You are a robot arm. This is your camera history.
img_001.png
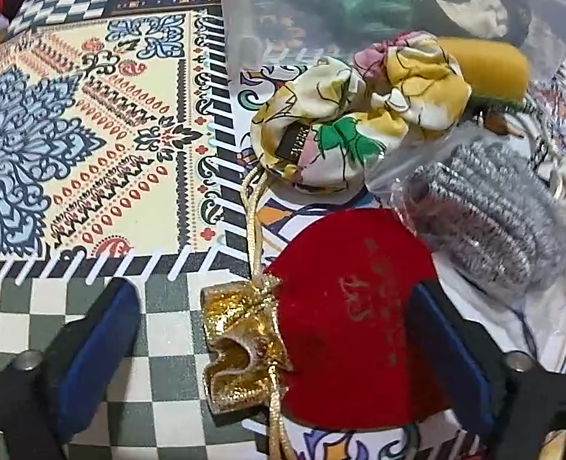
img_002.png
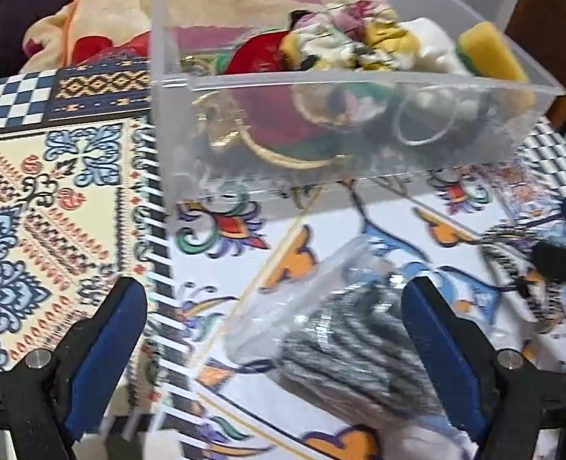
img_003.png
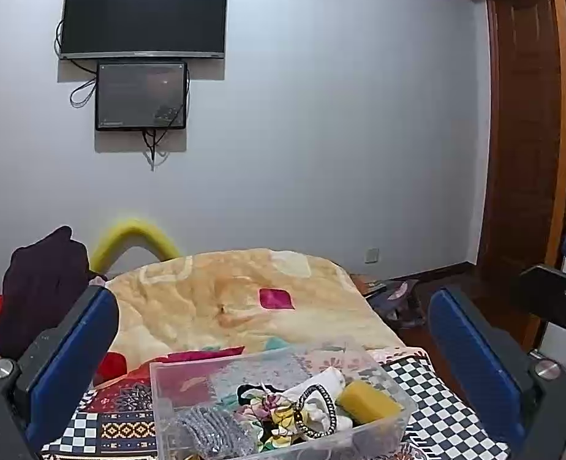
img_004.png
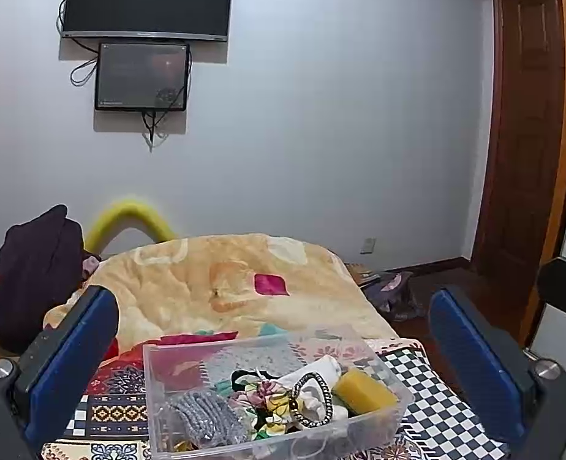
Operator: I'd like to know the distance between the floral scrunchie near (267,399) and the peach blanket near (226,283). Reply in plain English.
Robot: Measured point to point, the floral scrunchie near (267,399) and the peach blanket near (226,283) are 588mm apart.
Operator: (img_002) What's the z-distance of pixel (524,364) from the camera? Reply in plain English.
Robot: From where the picture was taken, pixel (524,364) is about 71mm away.
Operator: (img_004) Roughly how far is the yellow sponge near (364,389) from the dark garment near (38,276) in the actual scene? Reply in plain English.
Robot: The dark garment near (38,276) lies at a distance from the yellow sponge near (364,389) of about 820mm.
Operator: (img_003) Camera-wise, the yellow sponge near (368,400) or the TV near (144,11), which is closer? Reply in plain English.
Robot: Of the yellow sponge near (368,400) and the TV near (144,11), the one in front from the camera's view is the yellow sponge.
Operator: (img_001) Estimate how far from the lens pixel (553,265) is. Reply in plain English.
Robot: The distance between the lens and pixel (553,265) is 125mm.
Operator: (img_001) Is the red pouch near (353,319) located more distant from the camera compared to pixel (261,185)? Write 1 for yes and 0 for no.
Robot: 0
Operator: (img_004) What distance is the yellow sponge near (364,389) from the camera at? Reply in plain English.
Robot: The camera is separated from the yellow sponge near (364,389) by 351mm.
